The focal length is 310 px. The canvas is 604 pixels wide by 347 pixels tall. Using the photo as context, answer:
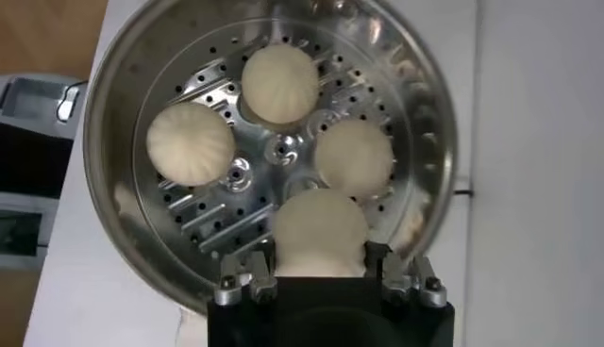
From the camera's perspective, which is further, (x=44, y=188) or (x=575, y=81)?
(x=44, y=188)

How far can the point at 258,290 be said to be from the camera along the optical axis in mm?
143

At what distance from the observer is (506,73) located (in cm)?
46.5

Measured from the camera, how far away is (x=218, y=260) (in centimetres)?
29.5

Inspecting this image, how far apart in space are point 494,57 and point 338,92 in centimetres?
33.4

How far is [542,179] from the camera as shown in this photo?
1.205 feet

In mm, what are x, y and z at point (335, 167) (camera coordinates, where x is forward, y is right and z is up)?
(288, 28, 7)

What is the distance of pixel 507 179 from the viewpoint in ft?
1.380

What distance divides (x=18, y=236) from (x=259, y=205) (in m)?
0.913

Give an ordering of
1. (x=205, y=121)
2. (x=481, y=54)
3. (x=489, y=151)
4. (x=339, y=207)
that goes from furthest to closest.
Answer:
1. (x=481, y=54)
2. (x=489, y=151)
3. (x=205, y=121)
4. (x=339, y=207)

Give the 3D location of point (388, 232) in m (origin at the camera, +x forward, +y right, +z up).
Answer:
(0.311, 0.083, -0.058)

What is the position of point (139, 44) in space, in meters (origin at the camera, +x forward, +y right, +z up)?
(0.257, -0.140, 0.109)

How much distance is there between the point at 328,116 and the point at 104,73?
201 mm

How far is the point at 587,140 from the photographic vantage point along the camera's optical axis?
1.070ft

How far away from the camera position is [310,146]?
0.320 m

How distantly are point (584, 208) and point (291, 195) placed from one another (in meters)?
0.300

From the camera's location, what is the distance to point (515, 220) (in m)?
0.393

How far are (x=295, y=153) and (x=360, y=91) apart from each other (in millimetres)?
98

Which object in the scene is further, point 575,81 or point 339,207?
point 575,81

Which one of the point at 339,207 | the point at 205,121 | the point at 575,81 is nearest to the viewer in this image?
the point at 339,207

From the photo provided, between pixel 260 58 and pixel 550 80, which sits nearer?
pixel 260 58

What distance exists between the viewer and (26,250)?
0.834m

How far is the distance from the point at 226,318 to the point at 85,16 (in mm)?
1544
